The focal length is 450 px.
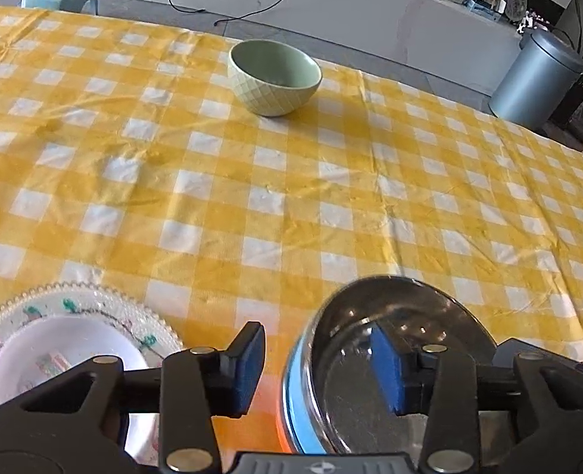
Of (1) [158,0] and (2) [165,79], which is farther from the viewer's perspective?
(1) [158,0]

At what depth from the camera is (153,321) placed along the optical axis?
0.881 feet

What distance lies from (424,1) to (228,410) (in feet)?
5.52

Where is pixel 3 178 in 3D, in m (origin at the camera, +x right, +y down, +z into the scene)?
(-0.243, -0.047, 0.315)

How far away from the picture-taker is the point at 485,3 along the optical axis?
1506 millimetres

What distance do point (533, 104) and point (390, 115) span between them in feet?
4.28

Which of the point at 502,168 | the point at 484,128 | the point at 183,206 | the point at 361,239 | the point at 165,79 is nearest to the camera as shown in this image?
the point at 183,206

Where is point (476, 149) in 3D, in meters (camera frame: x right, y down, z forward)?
(0.249, -0.117, 0.555)

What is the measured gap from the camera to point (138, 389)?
0.09 m

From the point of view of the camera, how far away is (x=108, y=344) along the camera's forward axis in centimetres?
24.4

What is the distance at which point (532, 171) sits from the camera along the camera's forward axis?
573 millimetres

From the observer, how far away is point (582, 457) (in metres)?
0.05

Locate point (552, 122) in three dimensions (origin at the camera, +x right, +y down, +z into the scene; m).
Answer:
(1.211, -0.533, 1.766)

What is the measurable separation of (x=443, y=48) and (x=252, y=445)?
5.556ft

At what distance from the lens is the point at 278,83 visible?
47.7 cm

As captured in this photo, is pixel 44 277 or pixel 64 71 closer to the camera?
pixel 44 277

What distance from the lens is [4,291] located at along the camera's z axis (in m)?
0.26

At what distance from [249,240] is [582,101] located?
204.5 cm

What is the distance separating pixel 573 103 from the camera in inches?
66.54

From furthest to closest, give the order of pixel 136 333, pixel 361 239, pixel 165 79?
1. pixel 165 79
2. pixel 361 239
3. pixel 136 333

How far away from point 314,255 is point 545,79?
153.0 cm

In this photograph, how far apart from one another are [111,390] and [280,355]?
8.85 inches

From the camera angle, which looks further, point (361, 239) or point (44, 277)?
point (361, 239)
